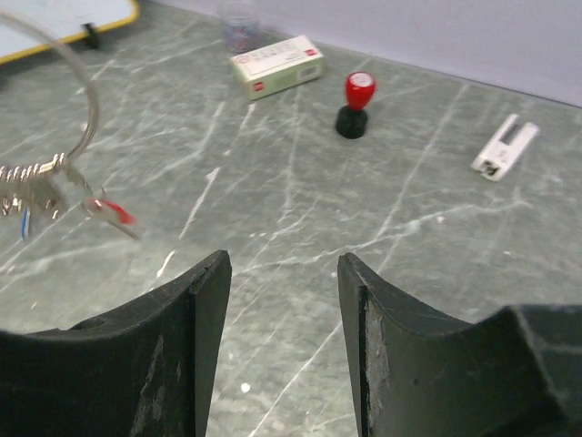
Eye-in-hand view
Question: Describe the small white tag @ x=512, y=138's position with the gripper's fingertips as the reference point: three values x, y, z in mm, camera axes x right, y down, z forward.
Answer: (265, -111, 284)

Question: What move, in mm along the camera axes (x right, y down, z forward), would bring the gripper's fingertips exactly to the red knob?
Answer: (73, -163, 247)

